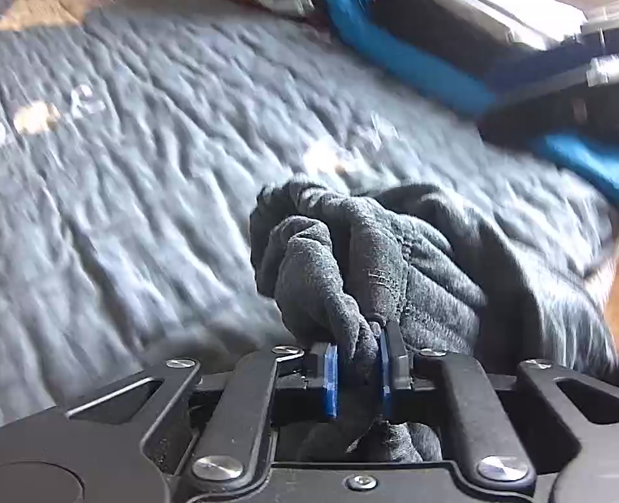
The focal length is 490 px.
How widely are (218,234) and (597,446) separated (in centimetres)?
36.1

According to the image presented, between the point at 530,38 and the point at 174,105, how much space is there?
460mm

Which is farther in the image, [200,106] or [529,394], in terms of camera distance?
[200,106]

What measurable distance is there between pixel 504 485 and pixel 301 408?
0.170 ft

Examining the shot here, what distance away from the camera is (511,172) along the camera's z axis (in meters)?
0.501

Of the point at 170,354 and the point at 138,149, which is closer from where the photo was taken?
the point at 170,354

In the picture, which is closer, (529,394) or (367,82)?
(529,394)

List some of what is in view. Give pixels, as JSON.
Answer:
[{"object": "grey sweatpants", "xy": [348, 263]}]

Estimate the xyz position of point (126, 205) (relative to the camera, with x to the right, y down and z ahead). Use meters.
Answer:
(-0.160, -0.038, 0.406)

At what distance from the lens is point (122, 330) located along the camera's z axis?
315 mm

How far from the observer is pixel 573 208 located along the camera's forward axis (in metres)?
0.471

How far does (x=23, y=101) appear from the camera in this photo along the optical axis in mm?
507

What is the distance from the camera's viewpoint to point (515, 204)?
1.520 feet

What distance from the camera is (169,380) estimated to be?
0.300ft

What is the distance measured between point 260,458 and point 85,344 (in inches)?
10.95

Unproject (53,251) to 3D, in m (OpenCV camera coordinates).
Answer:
(-0.207, 0.003, 0.357)

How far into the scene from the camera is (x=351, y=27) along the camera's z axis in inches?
26.60

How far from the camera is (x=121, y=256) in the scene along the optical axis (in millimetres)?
365
